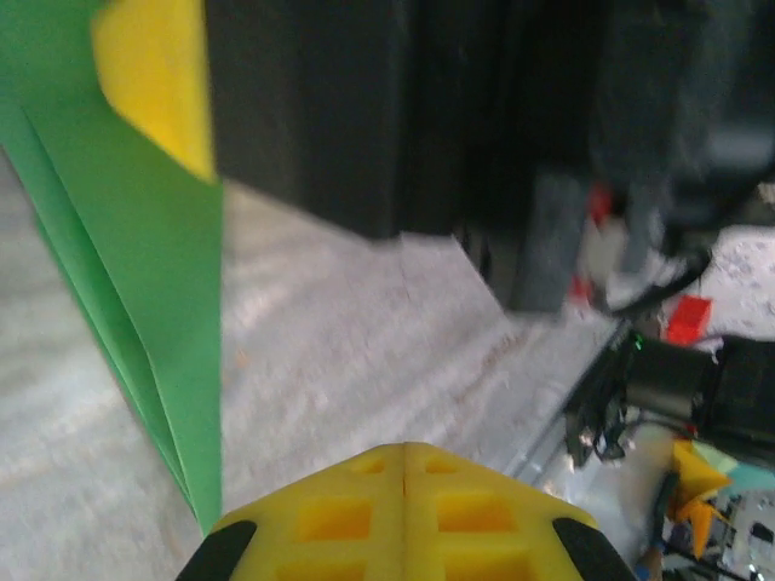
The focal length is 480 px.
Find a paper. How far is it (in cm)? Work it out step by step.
Pixel: (145, 303)
Opposite edges: (70, 284), (221, 205)
Size in pixels = √((221 - 70)² + (284 - 205)²) = 170 px
True size ≈ 4.0 cm
Depth = focal length × true size / size in pixels = 480 × 4.0 / 170 = 11.3 cm
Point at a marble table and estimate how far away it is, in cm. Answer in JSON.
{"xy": [363, 339], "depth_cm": 17.7}
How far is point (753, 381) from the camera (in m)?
0.32
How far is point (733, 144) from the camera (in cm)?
8.5
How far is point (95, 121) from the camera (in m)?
0.10
